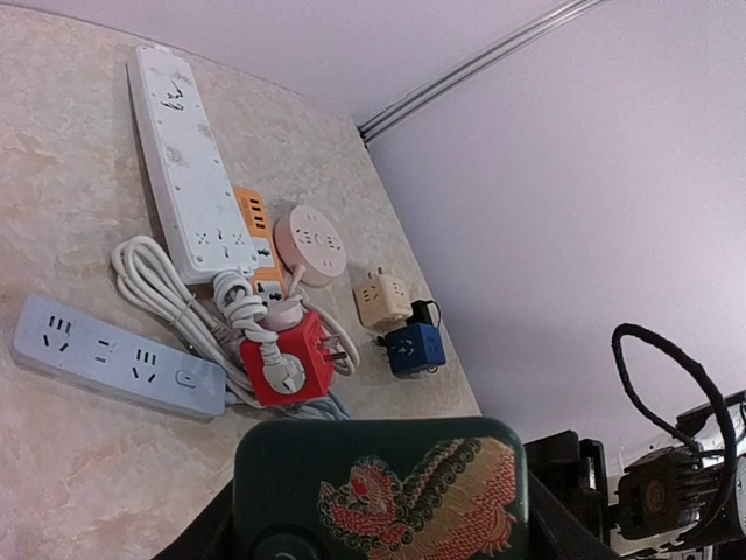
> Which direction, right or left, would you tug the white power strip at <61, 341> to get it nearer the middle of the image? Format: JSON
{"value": "right"}
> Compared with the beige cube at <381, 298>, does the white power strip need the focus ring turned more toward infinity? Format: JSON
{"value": "no"}
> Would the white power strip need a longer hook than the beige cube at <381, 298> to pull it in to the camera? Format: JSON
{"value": "no"}
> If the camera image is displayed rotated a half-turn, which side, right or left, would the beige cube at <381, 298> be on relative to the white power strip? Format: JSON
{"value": "left"}
